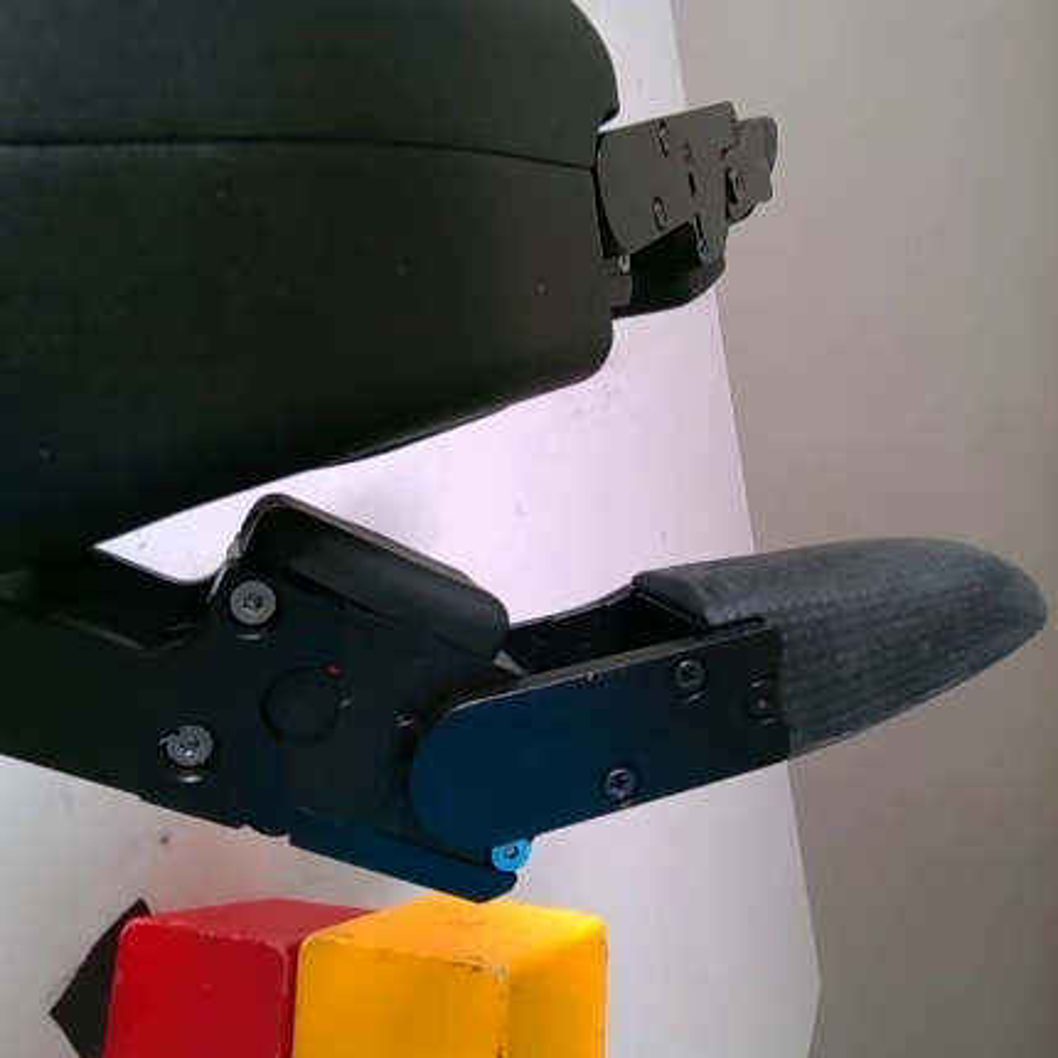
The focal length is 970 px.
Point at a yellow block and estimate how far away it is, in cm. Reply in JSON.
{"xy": [451, 1019], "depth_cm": 17.5}
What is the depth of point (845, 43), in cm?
52.7
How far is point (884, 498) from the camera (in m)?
0.629
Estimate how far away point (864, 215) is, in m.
0.562
